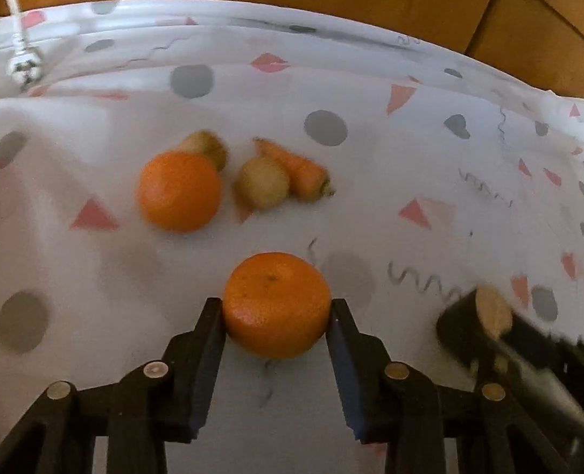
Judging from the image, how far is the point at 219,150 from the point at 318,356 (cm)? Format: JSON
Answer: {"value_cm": 11.3}
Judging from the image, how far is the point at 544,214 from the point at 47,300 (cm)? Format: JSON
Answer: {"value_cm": 36.6}
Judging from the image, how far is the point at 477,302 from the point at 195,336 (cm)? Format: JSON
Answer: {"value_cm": 13.1}
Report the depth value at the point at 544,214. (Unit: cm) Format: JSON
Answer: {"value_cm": 23.9}
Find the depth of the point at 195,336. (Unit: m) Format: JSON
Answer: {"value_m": 0.092}
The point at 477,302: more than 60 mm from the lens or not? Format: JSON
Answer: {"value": true}
